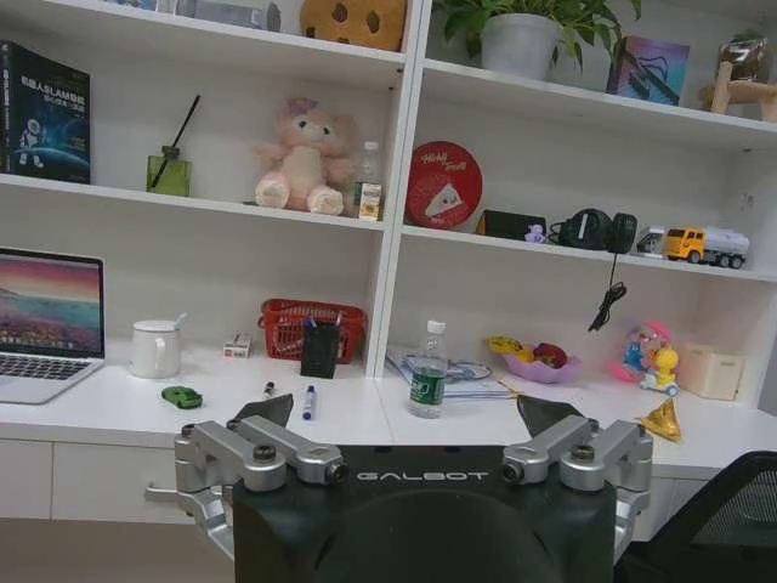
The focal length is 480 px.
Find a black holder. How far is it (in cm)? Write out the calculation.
Position in the image: (322, 347)
Endpoints: (303, 346), (339, 350)
Span in the image = sqrt((339 - 303)**2 + (350 - 346)**2) = 36 px
Physical span ~ 7.7 cm
Depth = focal length * physical span / span in the image = 480 * 7.7 / 36 = 102.7 cm
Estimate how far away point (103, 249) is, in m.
1.176
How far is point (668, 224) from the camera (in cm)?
135.3
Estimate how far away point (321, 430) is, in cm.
77.0
